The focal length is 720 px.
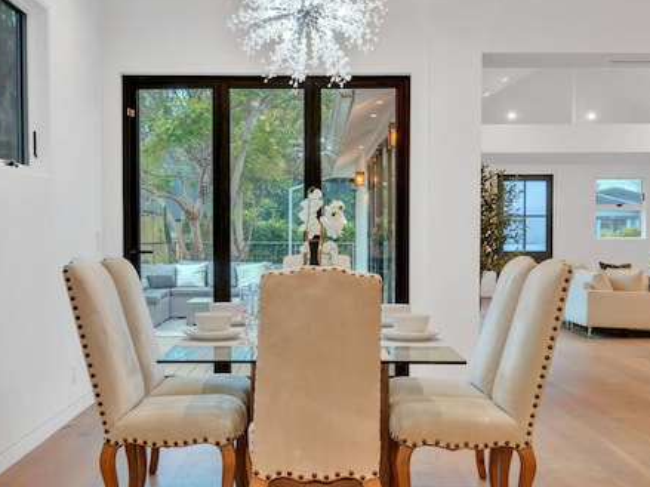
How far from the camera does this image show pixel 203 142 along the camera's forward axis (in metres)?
5.57

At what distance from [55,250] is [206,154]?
1656 mm

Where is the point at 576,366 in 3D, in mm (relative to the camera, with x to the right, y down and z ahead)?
(2254, 1102, 6444)

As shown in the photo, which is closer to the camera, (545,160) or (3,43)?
(3,43)

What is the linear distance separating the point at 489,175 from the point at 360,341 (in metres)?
4.82

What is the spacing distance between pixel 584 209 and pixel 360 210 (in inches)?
378

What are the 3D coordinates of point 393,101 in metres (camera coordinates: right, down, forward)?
(0.52, -1.09, 5.57)

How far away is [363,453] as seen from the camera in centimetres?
231

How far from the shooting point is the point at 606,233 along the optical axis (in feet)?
46.4

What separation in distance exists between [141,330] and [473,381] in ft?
4.90

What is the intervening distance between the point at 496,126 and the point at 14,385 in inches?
377

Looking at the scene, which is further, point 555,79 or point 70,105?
point 555,79

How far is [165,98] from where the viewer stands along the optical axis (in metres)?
5.57

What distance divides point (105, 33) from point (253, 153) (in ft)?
4.62

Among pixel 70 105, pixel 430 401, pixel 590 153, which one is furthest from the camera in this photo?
pixel 590 153

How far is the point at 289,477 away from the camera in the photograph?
232 cm

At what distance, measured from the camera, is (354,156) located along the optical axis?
5.73 meters

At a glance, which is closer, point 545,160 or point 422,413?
point 422,413

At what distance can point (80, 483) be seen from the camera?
3.28m

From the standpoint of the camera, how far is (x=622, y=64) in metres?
5.71

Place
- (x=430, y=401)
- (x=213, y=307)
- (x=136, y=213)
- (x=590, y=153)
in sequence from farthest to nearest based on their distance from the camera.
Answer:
1. (x=590, y=153)
2. (x=136, y=213)
3. (x=213, y=307)
4. (x=430, y=401)

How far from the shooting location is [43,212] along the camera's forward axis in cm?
408

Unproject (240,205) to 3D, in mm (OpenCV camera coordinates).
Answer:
(-657, -298, 5595)
